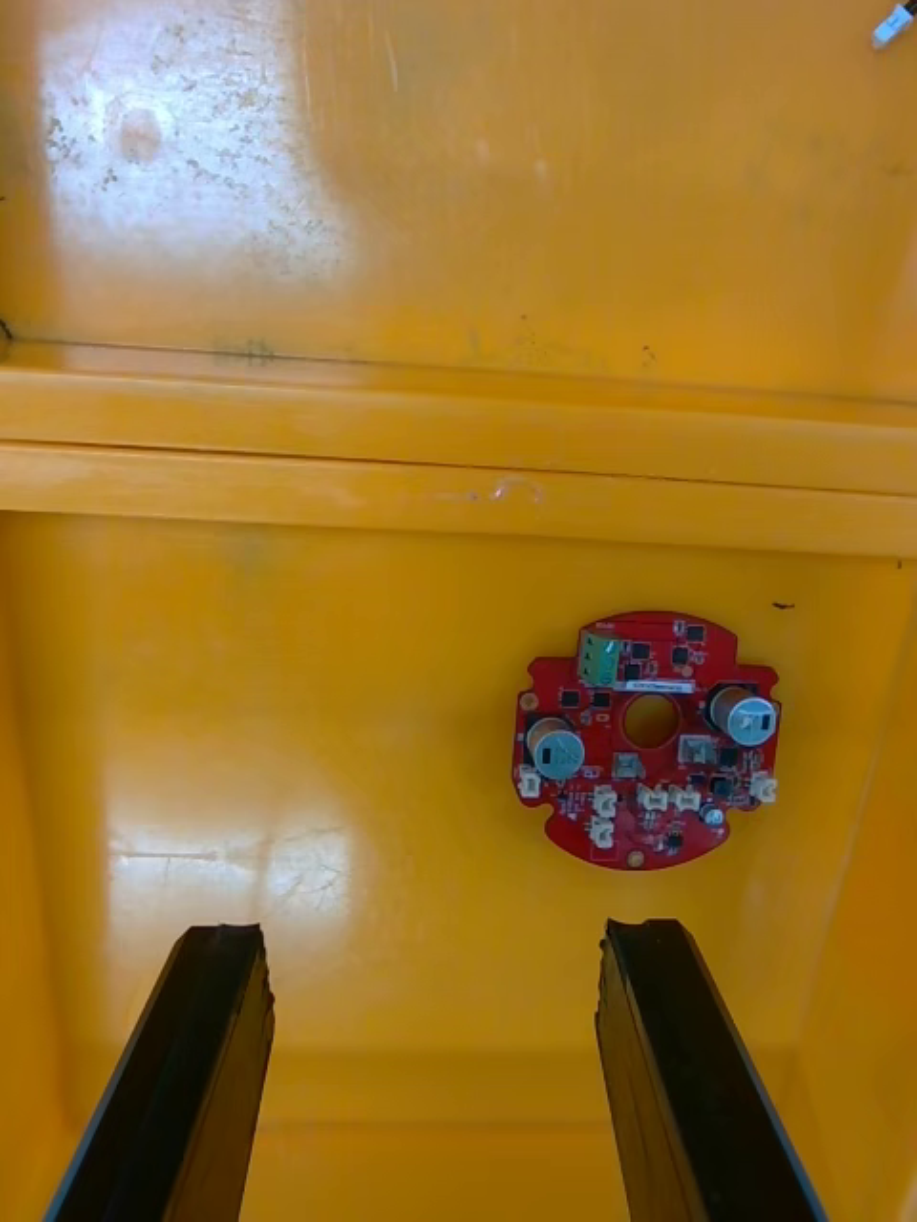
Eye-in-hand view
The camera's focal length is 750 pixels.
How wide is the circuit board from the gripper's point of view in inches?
~3.5 inches
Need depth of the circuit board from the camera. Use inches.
~10.2 inches
